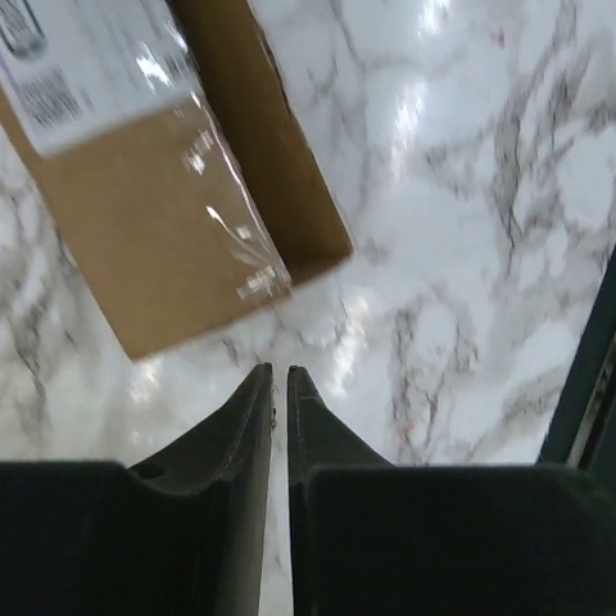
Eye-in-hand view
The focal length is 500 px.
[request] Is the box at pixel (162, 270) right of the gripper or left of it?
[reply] left
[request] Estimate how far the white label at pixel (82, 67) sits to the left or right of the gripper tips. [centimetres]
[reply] left: 6.9
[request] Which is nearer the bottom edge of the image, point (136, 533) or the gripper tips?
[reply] point (136, 533)
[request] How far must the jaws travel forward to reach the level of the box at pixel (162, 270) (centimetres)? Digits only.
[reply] 5.3
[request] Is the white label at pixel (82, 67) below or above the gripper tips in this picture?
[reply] above
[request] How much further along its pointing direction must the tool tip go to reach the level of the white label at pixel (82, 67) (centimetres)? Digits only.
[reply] 9.5
